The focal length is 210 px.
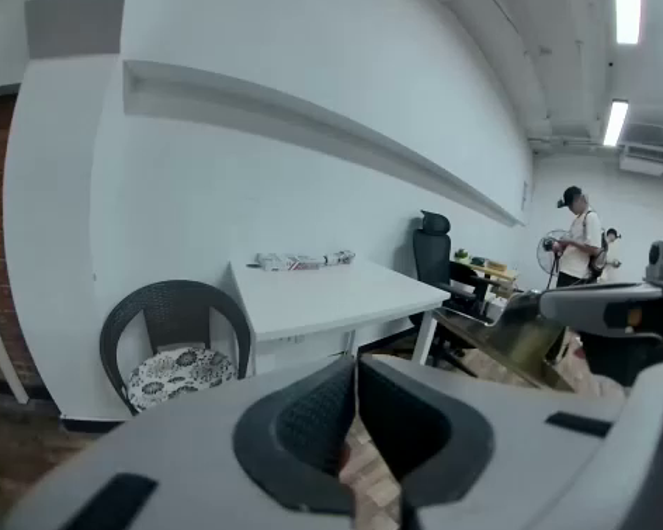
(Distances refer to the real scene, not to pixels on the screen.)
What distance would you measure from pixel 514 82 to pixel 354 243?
3.279 meters

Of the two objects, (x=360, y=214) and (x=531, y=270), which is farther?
(x=531, y=270)

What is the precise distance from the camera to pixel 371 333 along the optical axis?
5.198 ft

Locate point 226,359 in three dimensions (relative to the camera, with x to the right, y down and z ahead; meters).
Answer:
(-0.448, 0.404, 0.838)

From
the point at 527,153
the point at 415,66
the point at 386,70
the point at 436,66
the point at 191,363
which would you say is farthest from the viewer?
the point at 527,153

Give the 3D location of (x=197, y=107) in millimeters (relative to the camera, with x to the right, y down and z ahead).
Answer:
(-584, -646, 685)

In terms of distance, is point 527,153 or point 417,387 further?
point 527,153

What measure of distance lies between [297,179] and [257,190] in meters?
0.207

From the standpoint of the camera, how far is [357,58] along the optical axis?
78.9cm

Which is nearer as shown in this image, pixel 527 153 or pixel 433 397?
pixel 433 397

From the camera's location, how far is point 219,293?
2.966 ft

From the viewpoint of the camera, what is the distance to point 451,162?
142.2cm

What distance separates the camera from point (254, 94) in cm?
72.7

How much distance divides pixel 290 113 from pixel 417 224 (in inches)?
48.68

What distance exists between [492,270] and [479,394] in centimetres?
250.8

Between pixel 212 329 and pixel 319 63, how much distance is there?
4.392 ft

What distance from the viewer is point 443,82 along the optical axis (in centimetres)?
116.8

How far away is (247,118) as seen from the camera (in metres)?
0.806

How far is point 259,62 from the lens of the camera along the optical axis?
60.8cm

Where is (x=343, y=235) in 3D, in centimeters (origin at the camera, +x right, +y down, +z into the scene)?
(7.0, -17.6, 124.7)

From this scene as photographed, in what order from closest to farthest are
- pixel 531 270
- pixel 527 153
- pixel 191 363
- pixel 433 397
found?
pixel 433 397 → pixel 191 363 → pixel 527 153 → pixel 531 270

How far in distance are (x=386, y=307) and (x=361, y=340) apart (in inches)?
37.62

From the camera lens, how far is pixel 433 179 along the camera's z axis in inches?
62.62
